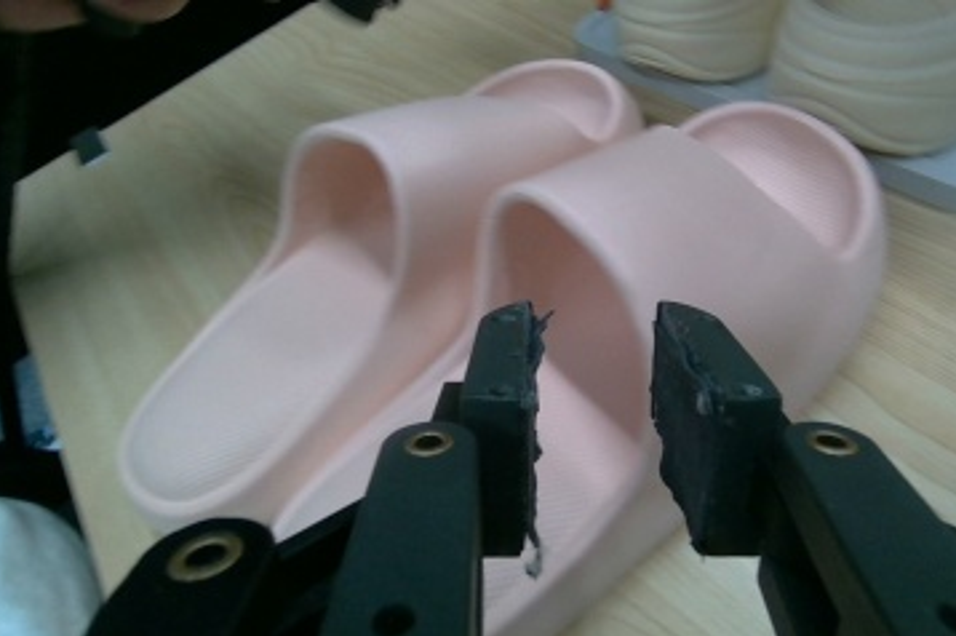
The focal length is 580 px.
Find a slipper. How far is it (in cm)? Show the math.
Pixel: (343, 313)
Edges: (141, 512), (531, 61)
Apparent span = √((531 − 141)² + (512 − 61)²) = 596 px
Actual span ≈ 24.2 cm
Distance from the camera = focal length × actual span / apparent span = 580 × 24.2 / 596 = 23.6 cm
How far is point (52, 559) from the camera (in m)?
0.22
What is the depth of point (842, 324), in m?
0.18
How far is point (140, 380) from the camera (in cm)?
26.9
